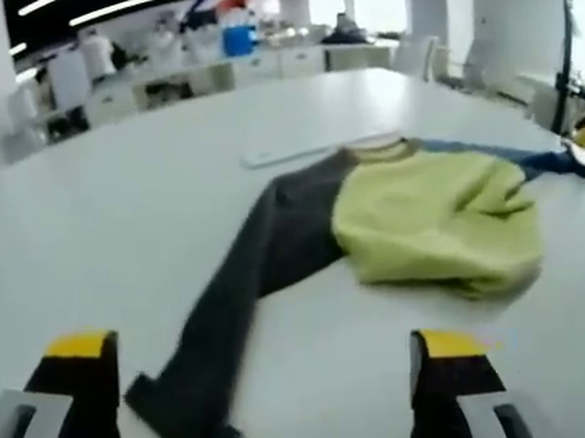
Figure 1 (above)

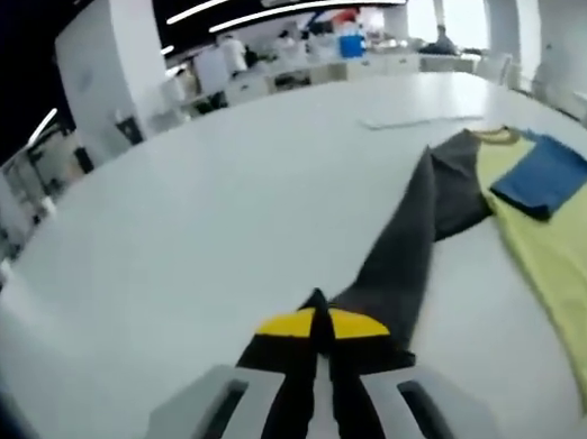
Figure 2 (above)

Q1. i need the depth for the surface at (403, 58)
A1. That's 1799 millimetres.

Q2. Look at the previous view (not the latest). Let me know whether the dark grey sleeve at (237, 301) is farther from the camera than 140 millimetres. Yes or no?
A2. Yes

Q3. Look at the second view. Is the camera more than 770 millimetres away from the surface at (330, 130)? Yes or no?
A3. No

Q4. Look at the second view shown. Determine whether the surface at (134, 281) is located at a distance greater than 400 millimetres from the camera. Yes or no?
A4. No

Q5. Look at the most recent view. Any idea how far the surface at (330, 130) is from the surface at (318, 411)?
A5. roughly 439 millimetres

